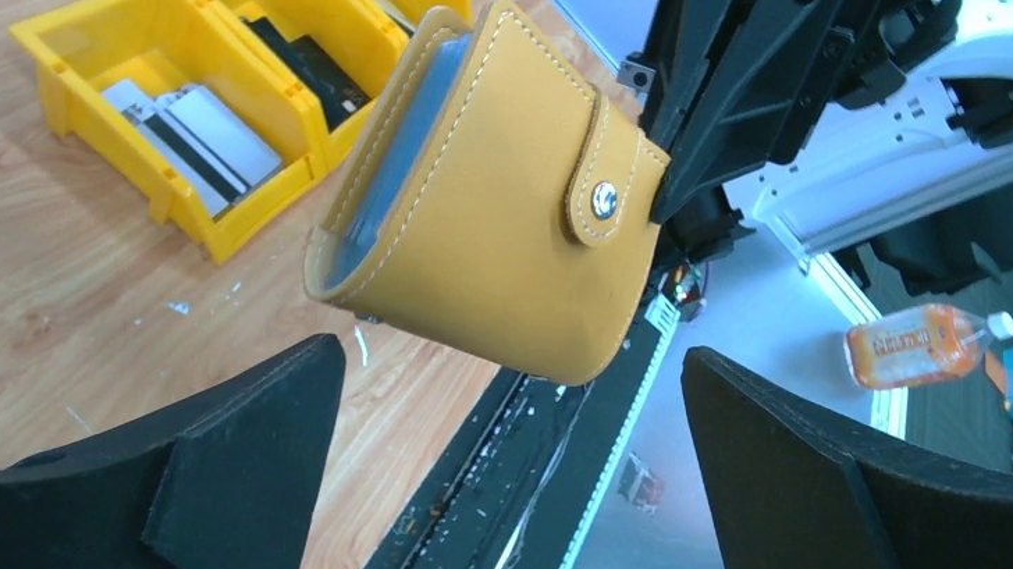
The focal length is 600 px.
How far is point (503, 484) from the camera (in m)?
0.52
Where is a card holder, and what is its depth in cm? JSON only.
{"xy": [486, 233], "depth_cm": 13.7}
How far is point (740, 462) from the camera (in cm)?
10.8
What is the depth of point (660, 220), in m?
0.18
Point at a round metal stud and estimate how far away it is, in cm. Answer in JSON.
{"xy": [605, 198], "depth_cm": 15.4}
